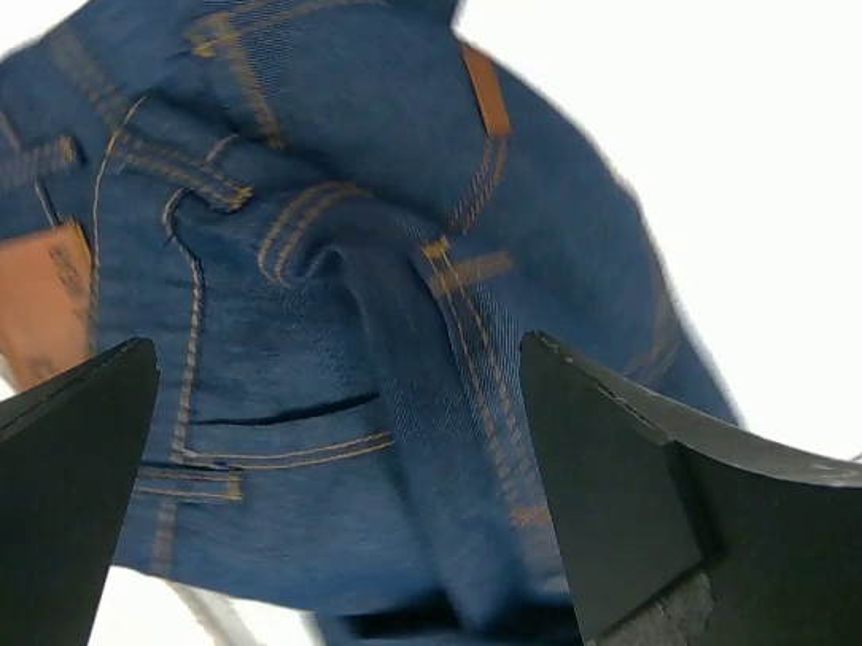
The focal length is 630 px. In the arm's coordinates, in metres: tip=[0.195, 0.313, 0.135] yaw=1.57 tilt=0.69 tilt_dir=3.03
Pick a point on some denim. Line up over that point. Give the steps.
Denim: at (336, 256)
Going straight down, the gripper lands at: (328, 300)
Gap right in the picture ≈ 0.001 m
Gap up in the picture ≈ 0.018 m
Picture right, in the arm's axes = (cos(yaw), sin(yaw)) = (cos(1.57), sin(1.57)) = (0.001, 1.000)
Picture up, in the arm's axes = (-sin(yaw), cos(yaw)) = (-1.000, 0.001)
Move = gap right × picture right + gap up × picture up = 0.001 × (0.001, 1.000) + 0.018 × (-1.000, 0.001) = (-0.018, 0.001) m
Goal = tip + move = (0.195, 0.313) + (-0.018, 0.001) = (0.177, 0.314) m
Distance to move = √((-0.018)² + 0.001²) = 0.018 m
Lined up to begin with (within 0.02 m)? 0.018 < 0.02, so yes
